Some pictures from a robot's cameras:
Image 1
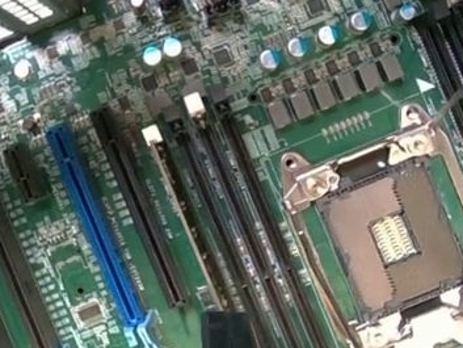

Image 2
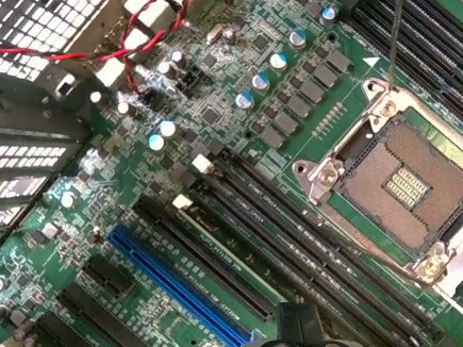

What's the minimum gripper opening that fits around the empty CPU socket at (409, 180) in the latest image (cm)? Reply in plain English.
Just about 6.0 cm.
